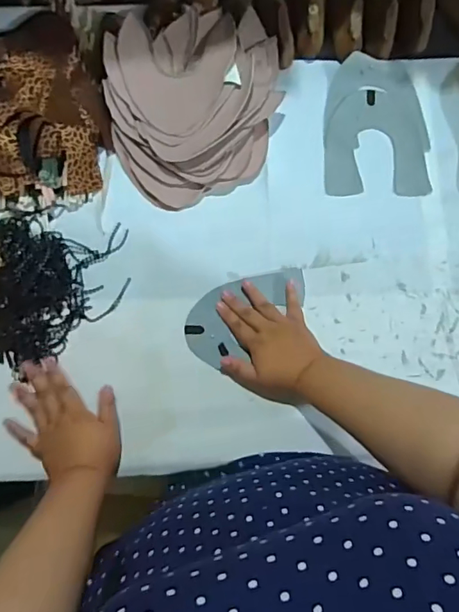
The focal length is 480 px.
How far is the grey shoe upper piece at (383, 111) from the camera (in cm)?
70.1
